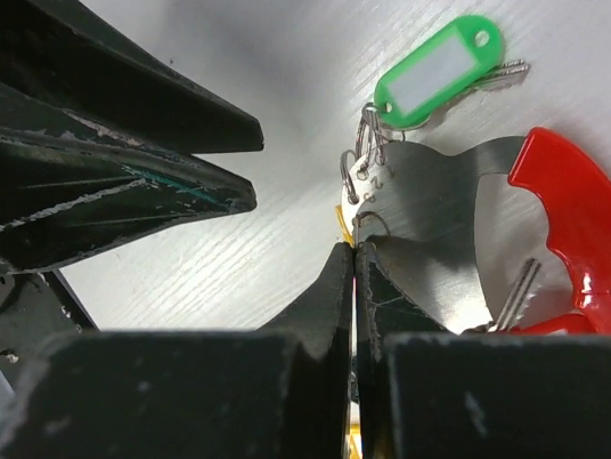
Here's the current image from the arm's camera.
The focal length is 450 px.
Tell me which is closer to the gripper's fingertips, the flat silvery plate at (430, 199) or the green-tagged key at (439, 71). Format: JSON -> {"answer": "flat silvery plate"}
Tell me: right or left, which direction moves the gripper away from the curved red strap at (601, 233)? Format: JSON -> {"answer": "left"}
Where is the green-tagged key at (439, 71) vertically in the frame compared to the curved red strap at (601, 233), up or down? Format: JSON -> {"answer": "up"}
